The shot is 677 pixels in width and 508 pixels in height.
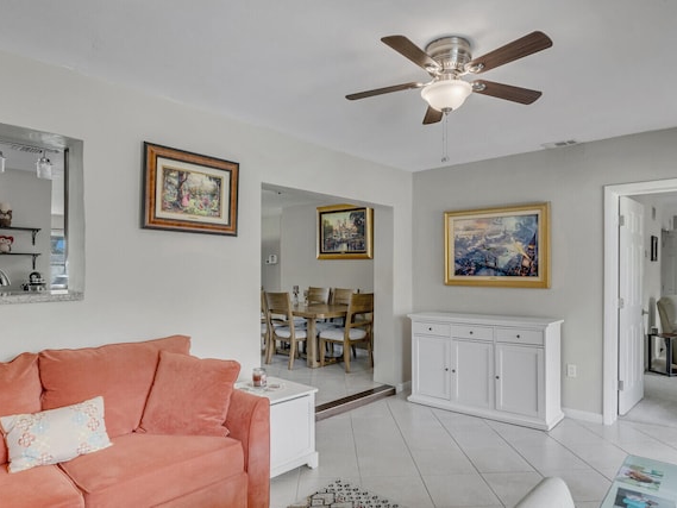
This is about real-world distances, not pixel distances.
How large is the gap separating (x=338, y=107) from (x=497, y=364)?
8.13 feet

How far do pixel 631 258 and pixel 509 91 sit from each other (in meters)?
2.75

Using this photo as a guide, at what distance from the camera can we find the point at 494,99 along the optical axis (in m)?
2.87

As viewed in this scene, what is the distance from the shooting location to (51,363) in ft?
7.46

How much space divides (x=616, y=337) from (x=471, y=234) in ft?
5.04

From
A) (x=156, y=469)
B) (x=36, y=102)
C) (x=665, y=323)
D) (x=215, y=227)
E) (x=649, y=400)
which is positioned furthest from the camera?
(x=665, y=323)

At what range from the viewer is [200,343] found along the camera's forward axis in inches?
122

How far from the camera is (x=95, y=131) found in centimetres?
264

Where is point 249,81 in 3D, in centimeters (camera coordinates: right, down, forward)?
(-51, -100, 266)

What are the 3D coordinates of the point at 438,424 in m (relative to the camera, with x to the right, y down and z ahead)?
(0.83, 1.41, 3.73)

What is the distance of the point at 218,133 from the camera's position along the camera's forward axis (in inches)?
127

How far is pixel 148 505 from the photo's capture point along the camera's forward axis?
1.94 meters

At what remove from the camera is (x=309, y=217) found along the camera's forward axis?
24.1ft

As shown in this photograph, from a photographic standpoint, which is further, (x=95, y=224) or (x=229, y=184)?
(x=229, y=184)

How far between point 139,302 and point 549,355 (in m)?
3.09

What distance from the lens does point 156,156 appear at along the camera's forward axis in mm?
2865

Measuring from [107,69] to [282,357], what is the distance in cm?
455

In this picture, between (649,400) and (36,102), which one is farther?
(649,400)

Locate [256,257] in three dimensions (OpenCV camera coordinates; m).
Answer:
(-0.61, 0.03, 3.41)

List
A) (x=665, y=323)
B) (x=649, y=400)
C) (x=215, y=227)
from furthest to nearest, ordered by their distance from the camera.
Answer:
(x=665, y=323) > (x=649, y=400) > (x=215, y=227)

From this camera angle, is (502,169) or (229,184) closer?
(229,184)

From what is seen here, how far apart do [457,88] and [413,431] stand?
104 inches

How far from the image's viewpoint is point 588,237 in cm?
382
